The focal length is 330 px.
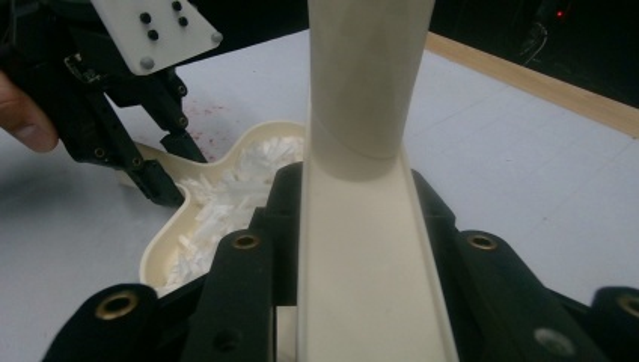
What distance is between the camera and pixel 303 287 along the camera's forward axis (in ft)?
0.225

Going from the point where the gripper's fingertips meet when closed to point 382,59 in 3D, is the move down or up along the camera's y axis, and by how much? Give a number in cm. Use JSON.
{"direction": "up", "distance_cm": 3.5}

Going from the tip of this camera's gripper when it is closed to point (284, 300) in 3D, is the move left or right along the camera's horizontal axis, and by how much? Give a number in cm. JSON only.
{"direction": "left", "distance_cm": 1.7}

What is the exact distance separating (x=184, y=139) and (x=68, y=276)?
11.2 centimetres

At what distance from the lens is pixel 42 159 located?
28.2cm

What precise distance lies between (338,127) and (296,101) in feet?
0.865

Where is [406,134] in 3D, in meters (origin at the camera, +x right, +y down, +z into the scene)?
(0.080, -0.043, 0.298)

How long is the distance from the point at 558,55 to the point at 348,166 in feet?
6.437

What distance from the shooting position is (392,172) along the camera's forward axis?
0.306 feet

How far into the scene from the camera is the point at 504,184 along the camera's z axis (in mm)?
251

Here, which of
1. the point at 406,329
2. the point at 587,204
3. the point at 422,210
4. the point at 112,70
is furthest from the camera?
the point at 587,204

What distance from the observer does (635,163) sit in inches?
10.44

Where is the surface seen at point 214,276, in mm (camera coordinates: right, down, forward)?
(-20, 18, 63)

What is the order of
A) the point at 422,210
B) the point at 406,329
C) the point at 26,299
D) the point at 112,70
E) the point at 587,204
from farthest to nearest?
1. the point at 587,204
2. the point at 26,299
3. the point at 112,70
4. the point at 422,210
5. the point at 406,329

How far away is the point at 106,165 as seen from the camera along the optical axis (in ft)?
0.644

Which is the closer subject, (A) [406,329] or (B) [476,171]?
(A) [406,329]

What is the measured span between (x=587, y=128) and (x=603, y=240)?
137mm

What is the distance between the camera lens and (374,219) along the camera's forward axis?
81mm

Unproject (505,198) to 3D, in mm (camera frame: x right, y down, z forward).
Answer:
(139, 12, 241)

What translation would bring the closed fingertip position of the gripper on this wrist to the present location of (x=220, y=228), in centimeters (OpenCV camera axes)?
(-7.3, 2.2, 10.3)

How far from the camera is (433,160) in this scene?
27.2 centimetres

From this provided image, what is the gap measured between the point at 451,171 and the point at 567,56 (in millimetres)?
1759

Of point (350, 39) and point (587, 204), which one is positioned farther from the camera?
point (587, 204)

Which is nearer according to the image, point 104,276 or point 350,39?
point 350,39

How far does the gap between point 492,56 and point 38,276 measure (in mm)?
535

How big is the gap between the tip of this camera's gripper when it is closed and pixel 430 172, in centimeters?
17.1

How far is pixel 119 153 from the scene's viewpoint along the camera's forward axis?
0.193 metres
